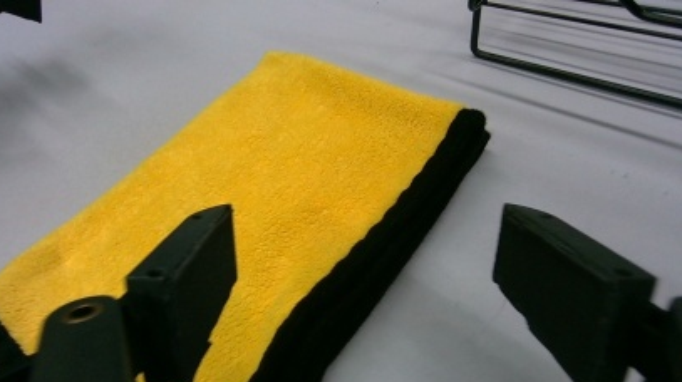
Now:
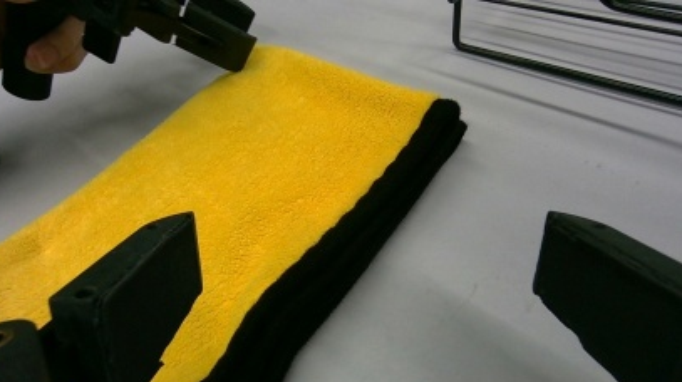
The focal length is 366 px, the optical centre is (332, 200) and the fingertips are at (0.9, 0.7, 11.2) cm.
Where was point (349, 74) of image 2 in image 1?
[370, 82]
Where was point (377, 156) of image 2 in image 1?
[403, 166]
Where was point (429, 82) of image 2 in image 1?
[447, 90]
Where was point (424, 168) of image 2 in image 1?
[451, 179]
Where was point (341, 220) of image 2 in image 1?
[369, 232]
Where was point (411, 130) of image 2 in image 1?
[437, 140]
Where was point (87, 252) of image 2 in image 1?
[109, 263]
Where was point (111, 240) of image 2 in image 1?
[133, 251]
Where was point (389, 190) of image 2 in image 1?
[417, 201]
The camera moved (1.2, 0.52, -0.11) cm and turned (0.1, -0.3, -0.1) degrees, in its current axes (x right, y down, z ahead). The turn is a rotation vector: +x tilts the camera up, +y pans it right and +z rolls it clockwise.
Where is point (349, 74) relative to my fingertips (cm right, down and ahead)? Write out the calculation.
Same point in image 1: (370, 82)
Lens distortion: small
Corrected for the turn = (370, 82) rotated by (-0.1, 0.3, 0.1) degrees = (372, 83)
Parallax in x = 372 − 349 = 23 px
Pixels from centre = 372 − 332 = 40 px
Depth = (focal length × move right − pixels from centre × move ahead) / parallax = (366 × 1.2 − 40 × (-0.11)) / 23 = (439.2 − (-4.4)) / 23 = 443.6 / 23 = 19.3 cm
Right of the camera = (x − centre x) × depth / focal length = (349 − 332) × 19.3 / 366 = 0.9 cm
Down from the camera = (y − centre y) × depth / focal length = (74 − 200) × 19.3 / 366 = -6.6 cm
From the fingertips = (right, down, depth) − fingertips = (0.9, -6.6, 19.3) − (0.9, 0.7, 11.2) = (0.0, -7.3, 8.1) cm
If I closed now, would that point be between the fingertips? no
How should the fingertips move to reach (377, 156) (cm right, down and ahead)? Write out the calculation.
Same point in image 1: (403, 166)
Lens distortion: small
Corrected for the turn = (403, 166) rotated by (-0.1, 0.3, 0.1) degrees = (405, 167)
Parallax in x = 405 − 377 = 28 px
Pixels from centre = 405 − 332 = 73 px
Depth = (focal length × move right − pixels from centre × move ahead) / parallax = (366 × 1.2 − 73 × (-0.11)) / 28 = (439.2 − (-8.03)) / 28 = 447.23 / 28 = 16.0 cm
Right of the camera = (x − centre x) × depth / focal length = (377 − 332) × 16.0 / 366 = 2.0 cm
Down from the camera = (y − centre y) × depth / focal length = (156 − 200) × 16.0 / 366 = -1.9 cm
From the fingertips = (right, down, depth) − fingertips = (2.0, -1.9, 16.0) − (0.9, 0.7, 11.2) = (1.1, -2.6, 4.8) cm
If I closed now, would that point be between the fingertips? no
